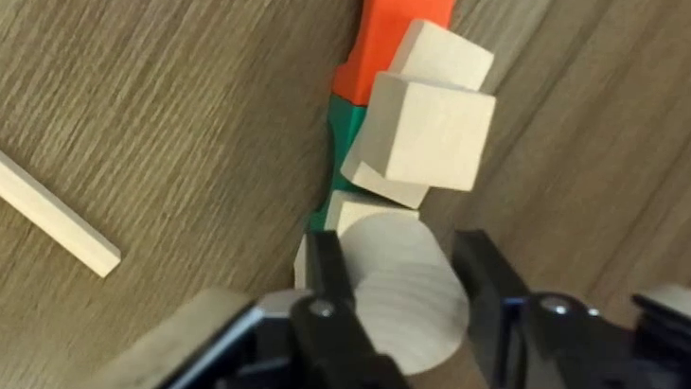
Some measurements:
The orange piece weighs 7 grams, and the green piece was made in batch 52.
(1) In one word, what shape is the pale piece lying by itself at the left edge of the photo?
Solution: Bar
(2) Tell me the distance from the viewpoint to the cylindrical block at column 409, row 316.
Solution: 16.1 centimetres
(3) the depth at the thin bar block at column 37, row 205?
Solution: 24.8 centimetres
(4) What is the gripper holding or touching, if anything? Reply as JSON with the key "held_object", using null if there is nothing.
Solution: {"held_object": "wooden cylinder"}
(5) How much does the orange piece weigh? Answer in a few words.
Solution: 7 grams
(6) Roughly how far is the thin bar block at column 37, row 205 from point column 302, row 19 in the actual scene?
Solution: 12.4 centimetres
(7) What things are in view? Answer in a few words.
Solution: Wooden blocks, orange and green pieces, a black gripper, a wood-grain surface
